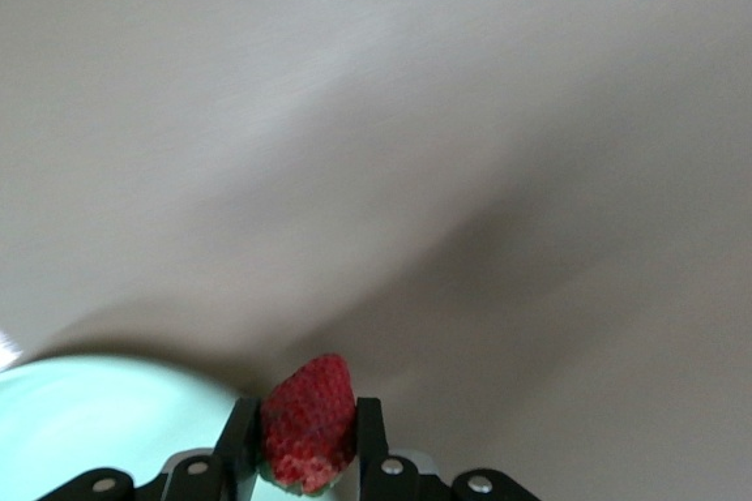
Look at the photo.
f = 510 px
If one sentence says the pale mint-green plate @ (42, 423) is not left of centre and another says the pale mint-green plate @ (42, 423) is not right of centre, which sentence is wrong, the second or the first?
the first
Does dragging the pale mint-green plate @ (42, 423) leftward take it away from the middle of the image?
yes
